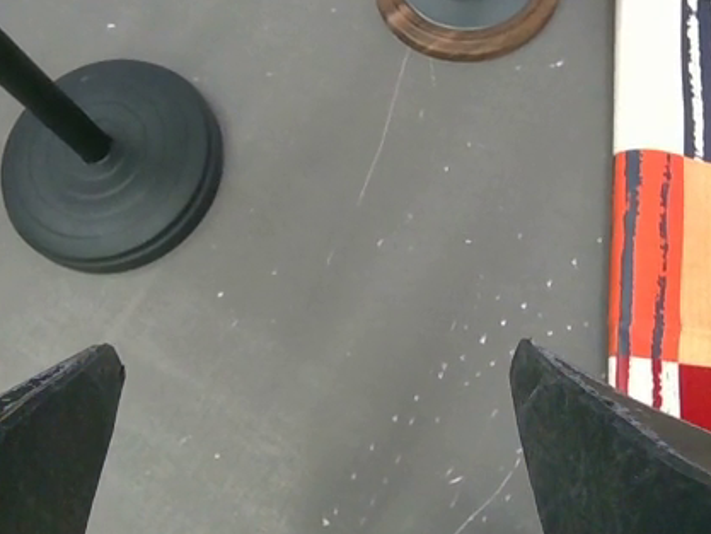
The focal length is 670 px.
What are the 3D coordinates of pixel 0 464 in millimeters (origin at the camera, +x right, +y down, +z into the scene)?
(-51, 28, 93)

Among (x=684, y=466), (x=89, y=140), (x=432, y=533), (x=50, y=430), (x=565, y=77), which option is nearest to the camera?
(x=684, y=466)

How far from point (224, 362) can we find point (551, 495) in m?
0.20

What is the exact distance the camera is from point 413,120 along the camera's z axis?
0.33m

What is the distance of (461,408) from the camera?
0.942ft

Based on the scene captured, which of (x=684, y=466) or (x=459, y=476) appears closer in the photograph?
(x=684, y=466)

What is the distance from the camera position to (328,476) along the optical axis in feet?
0.93

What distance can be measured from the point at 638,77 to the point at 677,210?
6.6 centimetres

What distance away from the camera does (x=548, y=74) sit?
12.92 inches

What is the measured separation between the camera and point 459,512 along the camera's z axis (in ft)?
0.90

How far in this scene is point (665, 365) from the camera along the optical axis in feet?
0.90

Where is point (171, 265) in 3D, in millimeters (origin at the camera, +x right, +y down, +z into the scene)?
(-89, -1, 318)

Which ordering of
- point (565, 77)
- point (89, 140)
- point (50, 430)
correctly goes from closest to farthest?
point (50, 430) < point (89, 140) < point (565, 77)

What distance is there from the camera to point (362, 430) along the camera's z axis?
0.29 metres

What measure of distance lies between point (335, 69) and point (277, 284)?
11.6 cm

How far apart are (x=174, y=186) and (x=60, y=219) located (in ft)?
0.19

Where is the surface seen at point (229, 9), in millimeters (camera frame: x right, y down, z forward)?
(-68, -138, 357)

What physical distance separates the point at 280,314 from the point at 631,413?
0.712ft

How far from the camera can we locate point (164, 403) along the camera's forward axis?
11.79 inches

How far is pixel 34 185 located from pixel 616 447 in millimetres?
302

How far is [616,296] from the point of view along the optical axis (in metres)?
0.28

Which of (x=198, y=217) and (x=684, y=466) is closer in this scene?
(x=684, y=466)

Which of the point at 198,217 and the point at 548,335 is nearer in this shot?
the point at 548,335
